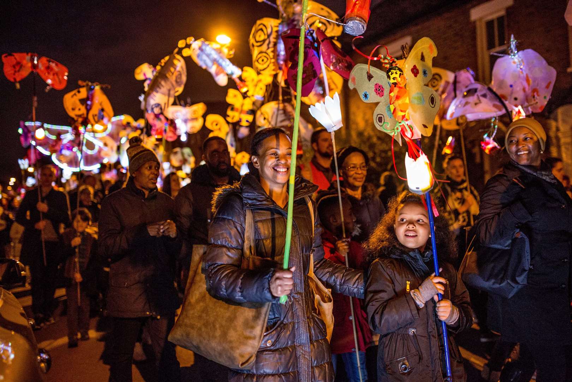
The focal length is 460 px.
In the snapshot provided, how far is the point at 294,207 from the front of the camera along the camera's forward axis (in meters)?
2.77

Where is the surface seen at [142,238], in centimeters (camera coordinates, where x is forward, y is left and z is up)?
(400, 125, -42)

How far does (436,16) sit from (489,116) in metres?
7.40

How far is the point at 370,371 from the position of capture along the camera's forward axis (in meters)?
4.12

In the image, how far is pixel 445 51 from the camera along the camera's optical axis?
13773 millimetres

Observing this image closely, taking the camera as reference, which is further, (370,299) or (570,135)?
(570,135)

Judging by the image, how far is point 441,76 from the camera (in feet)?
30.8

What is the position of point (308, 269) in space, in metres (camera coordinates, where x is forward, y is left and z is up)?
(2.76, -0.13, -0.47)

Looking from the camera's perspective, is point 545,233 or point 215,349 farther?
point 545,233

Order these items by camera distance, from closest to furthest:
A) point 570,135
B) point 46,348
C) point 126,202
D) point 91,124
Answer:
point 126,202 → point 46,348 → point 91,124 → point 570,135

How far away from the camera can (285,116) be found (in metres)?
7.61

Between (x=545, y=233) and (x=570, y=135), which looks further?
(x=570, y=135)

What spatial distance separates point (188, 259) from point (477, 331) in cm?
411

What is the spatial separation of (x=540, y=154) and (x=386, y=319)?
196 centimetres

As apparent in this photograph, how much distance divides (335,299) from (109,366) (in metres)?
3.10

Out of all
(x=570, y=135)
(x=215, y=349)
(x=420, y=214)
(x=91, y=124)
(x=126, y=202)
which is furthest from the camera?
(x=570, y=135)

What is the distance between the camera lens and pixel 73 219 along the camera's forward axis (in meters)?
6.78

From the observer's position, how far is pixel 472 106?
763 centimetres

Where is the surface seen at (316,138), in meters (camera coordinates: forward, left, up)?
(5.55, -0.37, 0.64)

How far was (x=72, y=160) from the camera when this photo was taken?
14.6 metres

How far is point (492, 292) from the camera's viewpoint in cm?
355

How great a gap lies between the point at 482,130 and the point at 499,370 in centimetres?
596

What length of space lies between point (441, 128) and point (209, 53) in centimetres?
733
